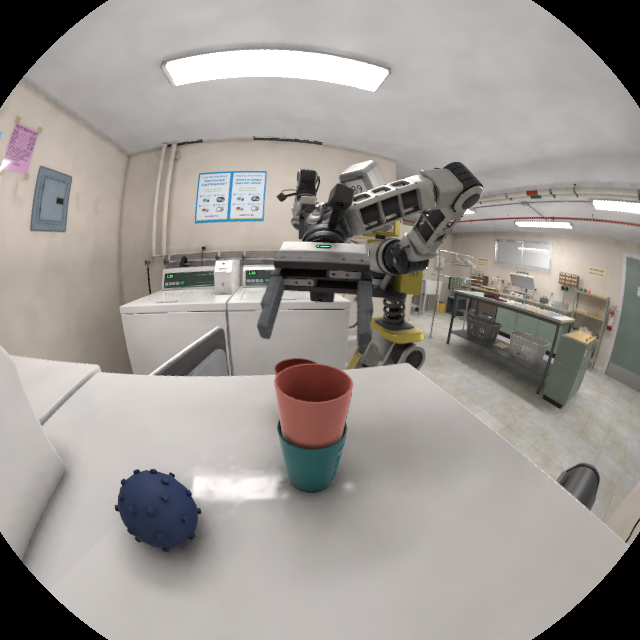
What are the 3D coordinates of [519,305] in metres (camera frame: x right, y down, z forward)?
(2.446, -0.178, 2.093)

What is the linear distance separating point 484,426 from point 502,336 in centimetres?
495.2

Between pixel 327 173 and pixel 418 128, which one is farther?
pixel 327 173

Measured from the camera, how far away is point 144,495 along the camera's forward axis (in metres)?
0.091

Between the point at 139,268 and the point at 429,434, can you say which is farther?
the point at 139,268

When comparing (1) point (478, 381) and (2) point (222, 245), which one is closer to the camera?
(2) point (222, 245)

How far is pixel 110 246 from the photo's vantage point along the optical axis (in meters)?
1.397

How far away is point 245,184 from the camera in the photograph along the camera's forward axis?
1.714 m

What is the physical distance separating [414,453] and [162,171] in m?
2.507

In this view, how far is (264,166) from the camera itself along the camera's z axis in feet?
5.595

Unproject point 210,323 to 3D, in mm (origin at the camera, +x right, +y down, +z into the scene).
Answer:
(-561, 18, 1095)

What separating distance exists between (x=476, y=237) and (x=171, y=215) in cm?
635.4

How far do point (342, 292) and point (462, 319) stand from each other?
5.914m

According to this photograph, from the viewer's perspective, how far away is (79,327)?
3.427ft

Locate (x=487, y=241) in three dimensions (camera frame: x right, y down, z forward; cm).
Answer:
(414.1, -194.1, 444.8)

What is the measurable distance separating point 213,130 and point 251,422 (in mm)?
2179

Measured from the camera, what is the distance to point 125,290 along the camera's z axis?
1659 mm

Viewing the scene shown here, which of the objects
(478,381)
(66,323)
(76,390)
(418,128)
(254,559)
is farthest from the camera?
(478,381)

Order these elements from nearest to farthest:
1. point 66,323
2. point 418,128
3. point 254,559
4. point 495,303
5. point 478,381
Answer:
1. point 254,559
2. point 66,323
3. point 418,128
4. point 478,381
5. point 495,303

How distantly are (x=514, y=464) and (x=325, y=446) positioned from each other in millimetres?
246

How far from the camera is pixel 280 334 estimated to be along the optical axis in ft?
3.918

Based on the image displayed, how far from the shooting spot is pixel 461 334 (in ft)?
10.063

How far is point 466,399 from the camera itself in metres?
1.797
